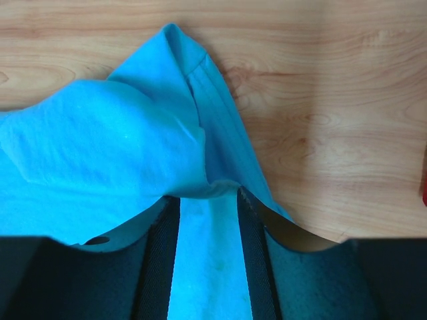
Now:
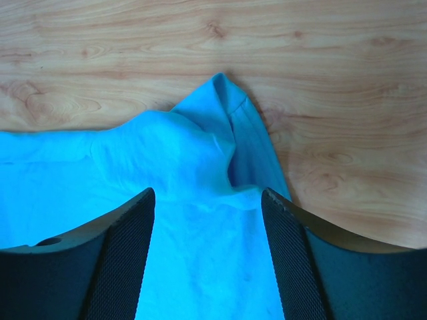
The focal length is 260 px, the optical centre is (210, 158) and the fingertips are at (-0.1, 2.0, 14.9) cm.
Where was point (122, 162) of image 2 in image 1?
[45, 152]
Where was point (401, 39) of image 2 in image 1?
out of view
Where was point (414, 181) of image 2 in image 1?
[394, 137]
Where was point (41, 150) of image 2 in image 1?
out of view
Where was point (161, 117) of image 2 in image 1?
[99, 89]
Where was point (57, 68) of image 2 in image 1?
out of view
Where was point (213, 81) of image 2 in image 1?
[164, 35]
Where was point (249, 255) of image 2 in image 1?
[220, 240]
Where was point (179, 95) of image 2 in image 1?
[120, 56]
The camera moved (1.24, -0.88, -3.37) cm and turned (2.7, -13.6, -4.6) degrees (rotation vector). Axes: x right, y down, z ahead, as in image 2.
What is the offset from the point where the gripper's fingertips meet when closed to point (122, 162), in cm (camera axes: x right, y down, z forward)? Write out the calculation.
Same point in image 1: (45, 152)
Lens distortion: small
Corrected for the turn = (45, 152) rotated by (-2.7, 13.6, 4.6) degrees = (122, 155)
Parallax in y = 155 − 162 = -7 px, too small to triangulate
Depth by eye ≈ 21.8 cm
Right of the camera = (x − centre x) × depth / focal length = (122 − 210) × 21.8 / 260 = -7.4 cm
Down from the camera = (y − centre y) × depth / focal length = (162 − 158) × 21.8 / 260 = 0.3 cm
Offset = (right, down, depth) − fingertips = (-7.4, 0.3, 21.8) − (-0.1, 2.0, 14.9) = (-7.3, -1.7, 6.9) cm
Would closing now pinch that exact spot? no
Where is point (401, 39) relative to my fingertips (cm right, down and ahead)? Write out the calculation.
Same point in image 1: out of view, so can't triangulate
Depth by eye ≈ 13.1 cm
Right of the camera ≈ 9.8 cm
Down from the camera ≈ -6.2 cm
Offset = (right, down, depth) − fingertips = (9.8, -6.2, 13.1) − (-0.1, 2.0, 14.9) = (9.9, -8.2, -1.8) cm
Would closing now pinch that exact spot? no
